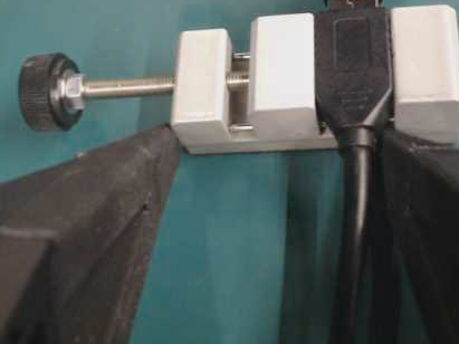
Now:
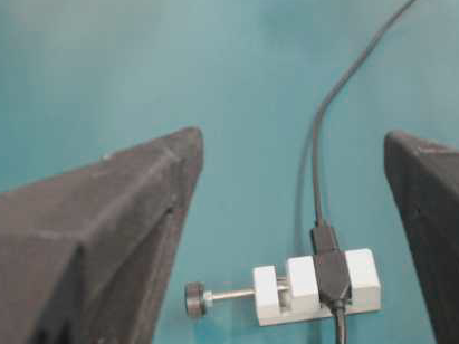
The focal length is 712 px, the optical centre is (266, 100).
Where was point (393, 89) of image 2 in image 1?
out of view
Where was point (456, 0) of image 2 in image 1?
out of view
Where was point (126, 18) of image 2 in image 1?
out of view
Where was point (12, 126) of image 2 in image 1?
out of view
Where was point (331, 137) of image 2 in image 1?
out of view
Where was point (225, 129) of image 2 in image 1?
out of view
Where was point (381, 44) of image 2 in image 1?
out of view
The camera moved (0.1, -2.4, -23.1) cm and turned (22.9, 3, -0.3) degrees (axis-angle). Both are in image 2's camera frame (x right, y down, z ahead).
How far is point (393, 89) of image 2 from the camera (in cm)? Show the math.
Same point in image 1: out of view, so can't triangulate
Depth ≈ 49.7 cm
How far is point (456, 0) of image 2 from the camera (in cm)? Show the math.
Same point in image 1: out of view, so can't triangulate
Depth ≈ 57.8 cm
